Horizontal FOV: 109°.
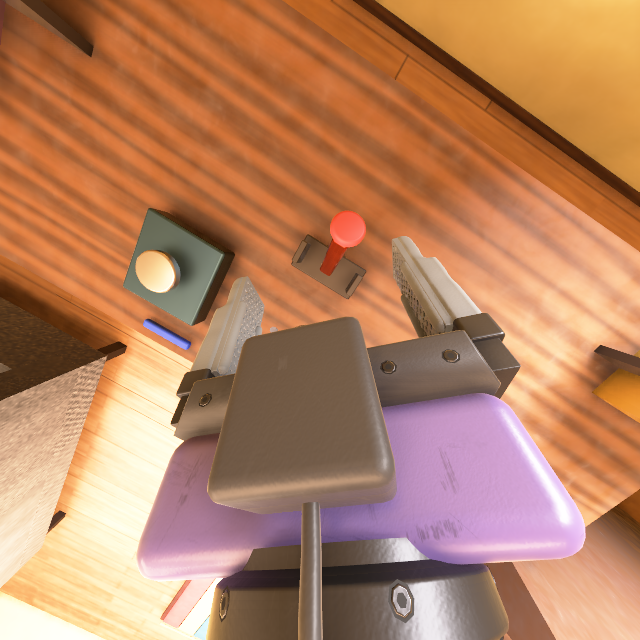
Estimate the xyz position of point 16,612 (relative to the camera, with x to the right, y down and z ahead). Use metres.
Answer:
(-3.099, 2.986, 2.321)

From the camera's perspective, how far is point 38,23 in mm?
344

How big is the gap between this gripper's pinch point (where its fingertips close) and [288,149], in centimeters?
32.2

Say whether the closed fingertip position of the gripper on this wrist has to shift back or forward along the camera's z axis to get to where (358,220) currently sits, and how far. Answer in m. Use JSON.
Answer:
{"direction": "forward", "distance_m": 0.068}

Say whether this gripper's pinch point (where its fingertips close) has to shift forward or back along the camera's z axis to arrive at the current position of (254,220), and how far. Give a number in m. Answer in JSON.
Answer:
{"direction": "forward", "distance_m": 0.239}

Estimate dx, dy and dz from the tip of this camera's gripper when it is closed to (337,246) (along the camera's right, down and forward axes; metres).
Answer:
(0.018, -0.050, 0.094)

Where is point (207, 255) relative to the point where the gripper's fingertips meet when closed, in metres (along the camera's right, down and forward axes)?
(-0.185, -0.075, 0.217)

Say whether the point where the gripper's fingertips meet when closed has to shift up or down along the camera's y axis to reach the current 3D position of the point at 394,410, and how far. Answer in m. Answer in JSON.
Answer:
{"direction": "down", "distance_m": 0.054}

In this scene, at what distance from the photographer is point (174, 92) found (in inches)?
13.96

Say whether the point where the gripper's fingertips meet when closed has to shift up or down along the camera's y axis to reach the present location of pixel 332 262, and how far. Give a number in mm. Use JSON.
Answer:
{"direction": "up", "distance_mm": 44}

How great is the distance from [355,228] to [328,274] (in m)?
0.123

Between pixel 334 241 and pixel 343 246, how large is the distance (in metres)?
0.011

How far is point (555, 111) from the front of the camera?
0.894 metres

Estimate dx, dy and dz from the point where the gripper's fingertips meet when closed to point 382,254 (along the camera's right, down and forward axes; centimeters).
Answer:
(10.7, -8.3, 23.7)

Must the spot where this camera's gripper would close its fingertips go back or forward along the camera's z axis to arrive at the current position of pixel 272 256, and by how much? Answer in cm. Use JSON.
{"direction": "forward", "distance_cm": 25.3}

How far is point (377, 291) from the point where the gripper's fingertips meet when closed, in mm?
274

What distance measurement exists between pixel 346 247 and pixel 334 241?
1.4cm

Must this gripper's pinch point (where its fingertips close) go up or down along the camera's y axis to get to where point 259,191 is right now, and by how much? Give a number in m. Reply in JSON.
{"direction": "up", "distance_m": 0.186}

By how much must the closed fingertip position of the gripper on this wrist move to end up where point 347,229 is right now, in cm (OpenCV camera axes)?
(2.6, -5.8, 6.6)

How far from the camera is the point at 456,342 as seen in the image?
68mm
